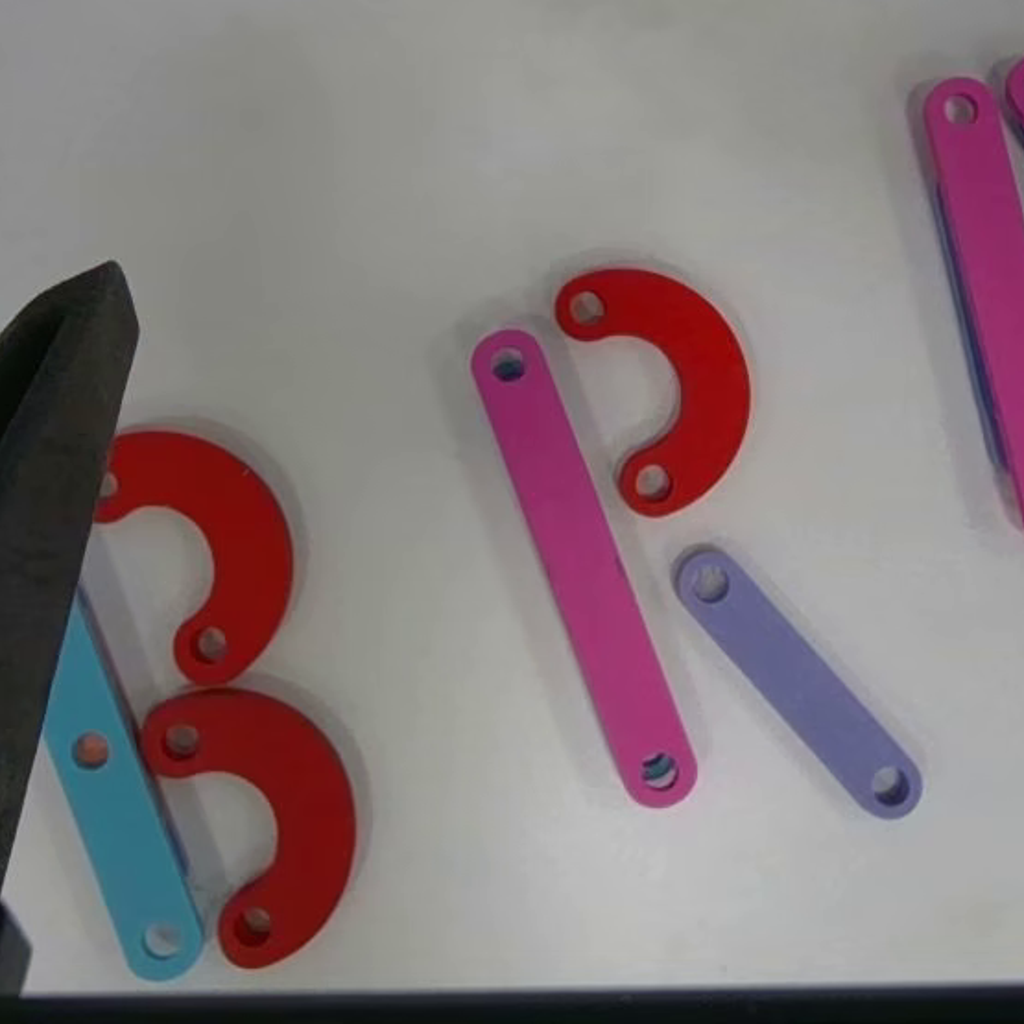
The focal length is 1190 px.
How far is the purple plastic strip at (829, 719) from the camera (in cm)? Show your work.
Real span ≈ 9.0 cm
Endpoints: (685, 556), (910, 810)
Apparent span = sqrt((910 - 685)^2 + (810 - 556)^2) = 339 px
Depth = focal length * real span / apparent span = 1190 * 9.0 / 339 = 31.6 cm
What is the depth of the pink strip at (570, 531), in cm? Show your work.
Real span ≈ 13.1 cm
Endpoints: (498, 333), (670, 802)
Apparent span = sqrt((670 - 498)^2 + (802 - 333)^2) = 500 px
Depth = focal length * real span / apparent span = 1190 * 13.1 / 500 = 31.2 cm
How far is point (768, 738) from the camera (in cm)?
31.8
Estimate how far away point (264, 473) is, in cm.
32.2
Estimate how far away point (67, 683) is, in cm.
30.2
